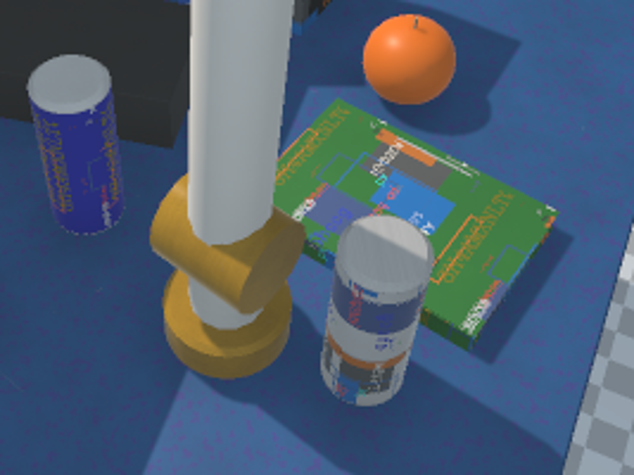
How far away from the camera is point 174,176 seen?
75.0 cm

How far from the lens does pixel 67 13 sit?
0.78 meters

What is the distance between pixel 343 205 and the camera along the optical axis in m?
0.72

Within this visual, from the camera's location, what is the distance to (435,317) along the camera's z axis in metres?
0.67

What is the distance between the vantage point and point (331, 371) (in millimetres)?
635

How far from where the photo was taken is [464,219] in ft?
2.37

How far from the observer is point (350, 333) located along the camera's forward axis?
1.926ft

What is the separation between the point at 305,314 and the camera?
687 mm
